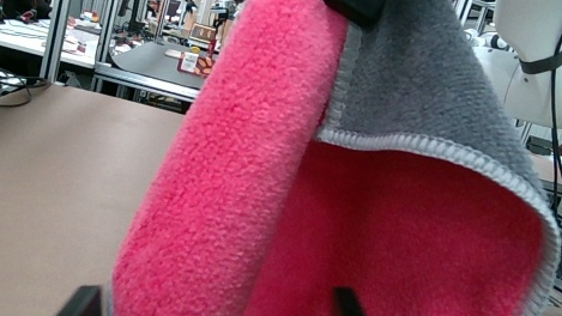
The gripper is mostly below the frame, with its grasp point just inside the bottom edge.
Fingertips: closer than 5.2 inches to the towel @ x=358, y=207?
Yes.

